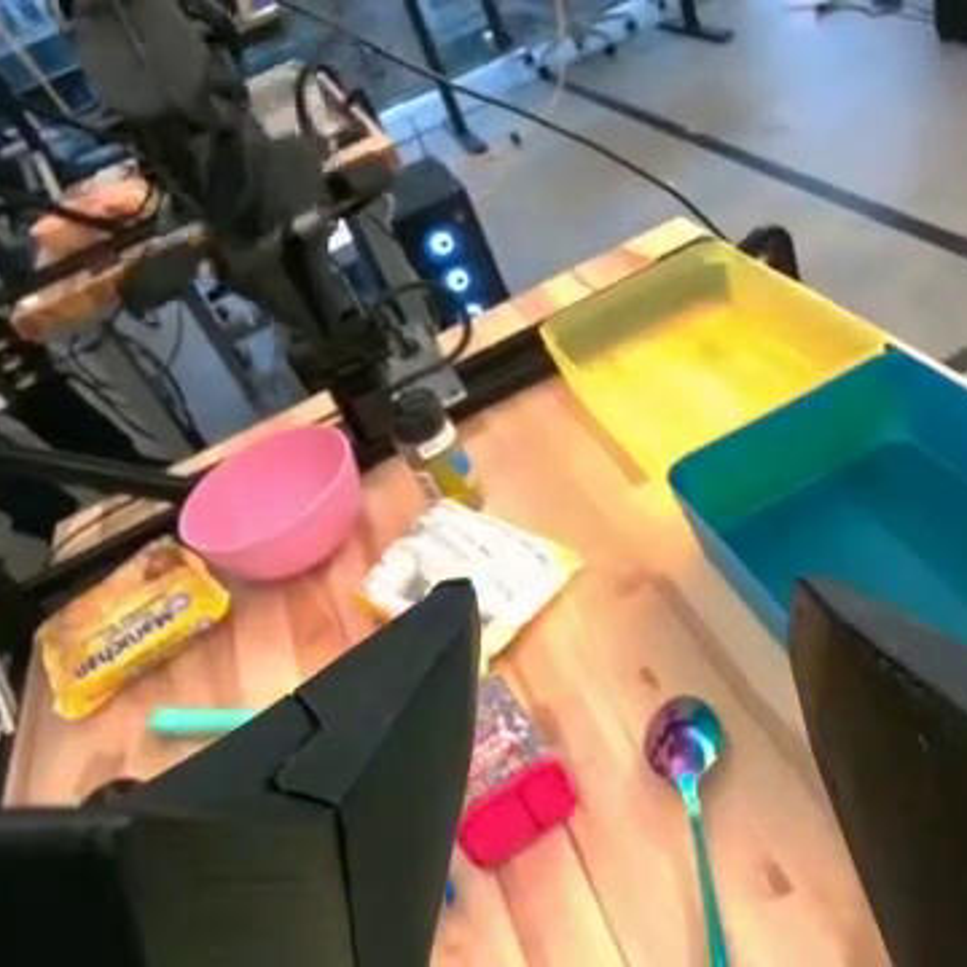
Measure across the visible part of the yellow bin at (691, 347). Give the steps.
Physical size ≈ 20.0 cm
Opposite edges: (586, 407), (801, 284)
Apparent size = √((801 − 586)² + (407 − 284)²) = 248 px
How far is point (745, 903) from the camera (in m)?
0.414
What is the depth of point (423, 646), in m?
0.087
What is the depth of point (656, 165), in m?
3.378
